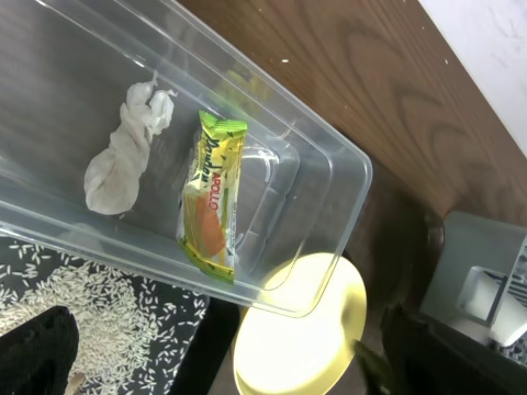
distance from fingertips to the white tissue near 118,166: 178 mm.
